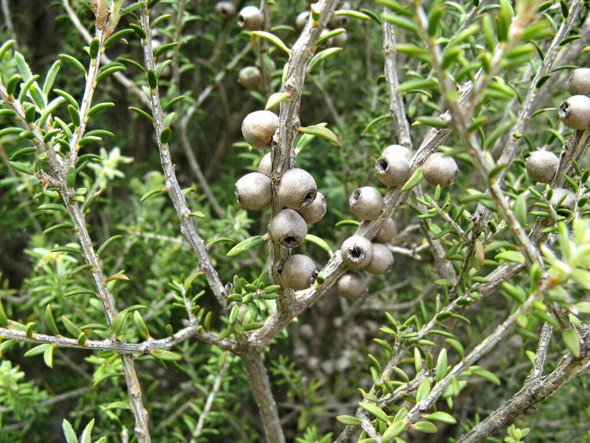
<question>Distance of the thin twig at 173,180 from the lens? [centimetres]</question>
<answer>About 13.8 centimetres.</answer>
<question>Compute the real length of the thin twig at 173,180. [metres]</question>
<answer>0.062 metres or so.</answer>
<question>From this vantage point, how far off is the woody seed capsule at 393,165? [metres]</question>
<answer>0.135 metres.</answer>
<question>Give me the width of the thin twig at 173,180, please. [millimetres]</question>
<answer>My estimate is 2 millimetres.</answer>
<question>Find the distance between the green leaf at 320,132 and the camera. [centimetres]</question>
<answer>The green leaf at 320,132 sits about 11.8 centimetres away.</answer>
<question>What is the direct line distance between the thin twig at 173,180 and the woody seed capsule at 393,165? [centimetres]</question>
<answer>I get 4.3 centimetres.</answer>
